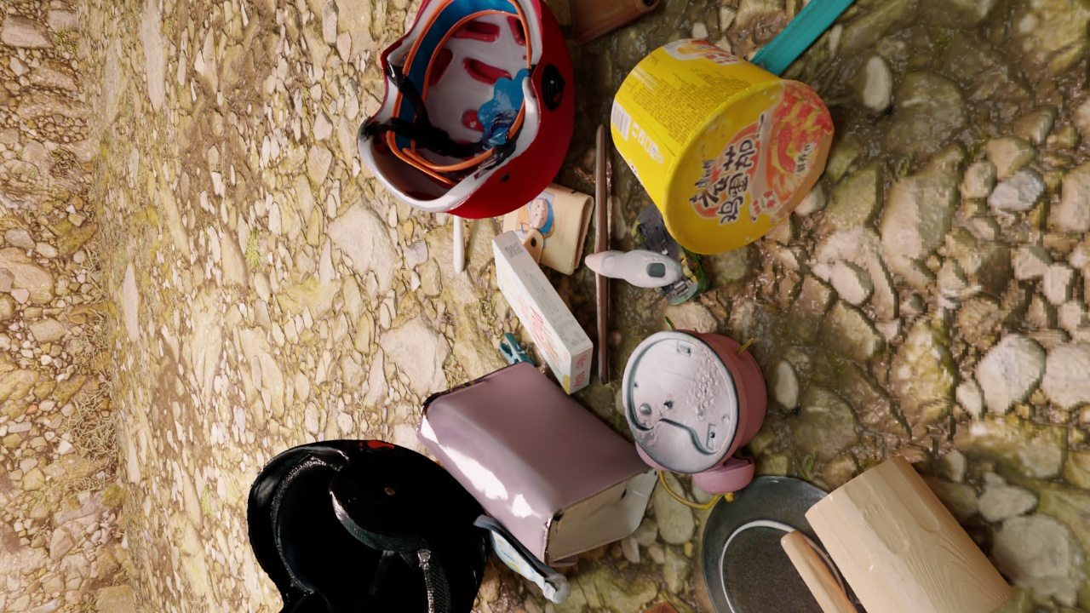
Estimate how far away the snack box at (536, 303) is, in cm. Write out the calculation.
Edge pixels: (492, 240), (589, 383)
Physical size ≈ 17.4 cm
Apparent size = √((589 − 492)² + (383 − 240)²) = 173 px
Focal length ≈ 780 px
Distance = focal length × physical size ÷ apparent size = 780 × 17.4 ÷ 173 = 78.5 cm
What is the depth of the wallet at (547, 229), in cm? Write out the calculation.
Edge pixels: (504, 216), (584, 243)
Physical size ≈ 8.7 cm
Apparent size = √((584 − 504)² + (243 − 216)²) = 84 px
Distance = focal length × physical size ÷ apparent size = 780 × 8.7 ÷ 84 = 80.8 cm
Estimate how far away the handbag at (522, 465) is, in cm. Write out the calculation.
Edge pixels: (454, 387), (625, 536)
Physical size ≈ 21.7 cm
Apparent size = √((625 − 454)² + (536 − 387)²) = 227 px
Distance = focal length × physical size ÷ apparent size = 780 × 21.7 ÷ 227 = 74.6 cm
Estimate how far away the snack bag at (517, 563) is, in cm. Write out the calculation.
Edge pixels: (475, 521), (567, 597)
Physical size ≈ 11.8 cm
Apparent size = √((567 − 475)² + (597 − 521)²) = 119 px
Distance = focal length × physical size ÷ apparent size = 780 × 11.8 ÷ 119 = 77.3 cm
